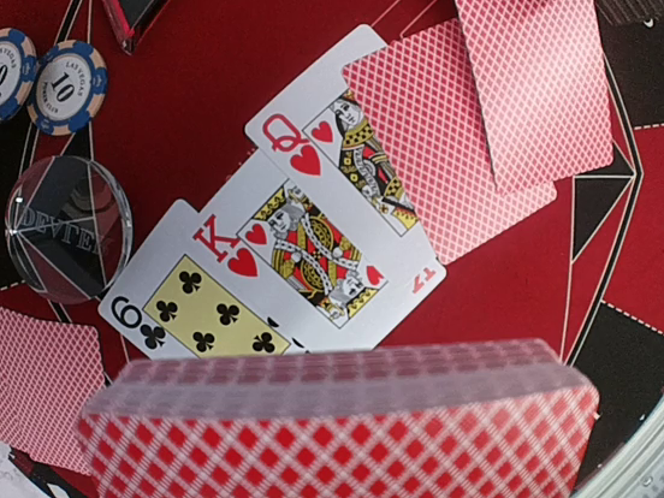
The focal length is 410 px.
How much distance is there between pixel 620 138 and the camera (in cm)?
15.7

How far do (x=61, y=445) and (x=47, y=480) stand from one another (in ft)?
0.124

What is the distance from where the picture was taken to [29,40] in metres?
0.117

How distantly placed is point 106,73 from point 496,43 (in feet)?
0.497

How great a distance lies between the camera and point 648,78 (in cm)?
15.2

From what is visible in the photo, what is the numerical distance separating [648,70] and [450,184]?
0.134 metres

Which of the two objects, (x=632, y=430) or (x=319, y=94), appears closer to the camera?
(x=319, y=94)

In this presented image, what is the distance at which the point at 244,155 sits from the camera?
14.7 cm

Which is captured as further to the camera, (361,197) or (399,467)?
(361,197)

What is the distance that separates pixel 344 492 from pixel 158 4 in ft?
0.550

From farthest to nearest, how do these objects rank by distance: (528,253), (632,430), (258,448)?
(632,430) > (528,253) > (258,448)

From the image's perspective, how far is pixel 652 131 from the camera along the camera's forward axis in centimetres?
15.7

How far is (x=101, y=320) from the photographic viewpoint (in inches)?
6.08

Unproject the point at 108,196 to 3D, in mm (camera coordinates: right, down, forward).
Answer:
(-85, -20, 139)

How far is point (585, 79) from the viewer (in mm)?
137

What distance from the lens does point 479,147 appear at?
153mm

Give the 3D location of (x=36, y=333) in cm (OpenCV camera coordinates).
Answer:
(-13.8, 3.8, 15.2)

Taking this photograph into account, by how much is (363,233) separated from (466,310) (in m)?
0.056

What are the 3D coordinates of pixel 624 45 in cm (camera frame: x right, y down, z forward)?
(14.4, -10.3, 14.8)

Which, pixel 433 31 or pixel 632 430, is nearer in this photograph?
pixel 433 31

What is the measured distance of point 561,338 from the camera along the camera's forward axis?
0.173m

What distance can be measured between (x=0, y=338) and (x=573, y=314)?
281mm

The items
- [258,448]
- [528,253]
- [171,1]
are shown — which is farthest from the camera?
[528,253]
